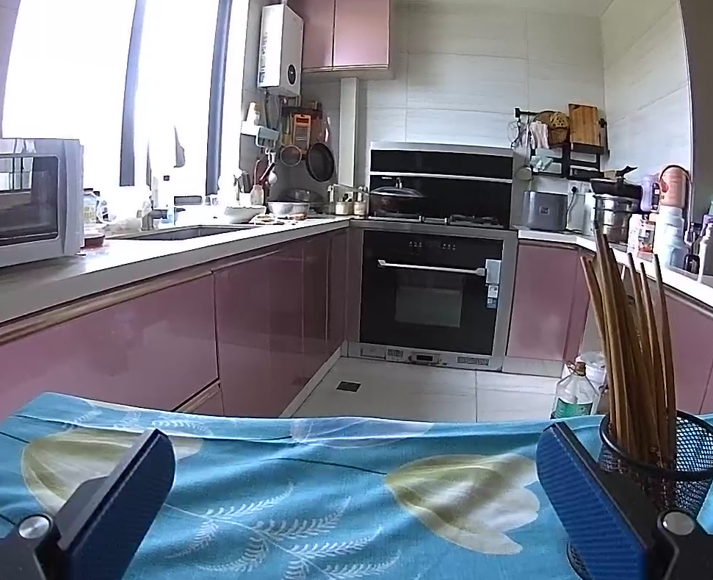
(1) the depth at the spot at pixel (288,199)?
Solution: 2.79 m
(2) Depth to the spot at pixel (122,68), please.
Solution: 1.50 m
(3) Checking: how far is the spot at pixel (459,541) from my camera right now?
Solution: 0.26 m
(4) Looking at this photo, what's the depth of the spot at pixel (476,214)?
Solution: 2.62 m
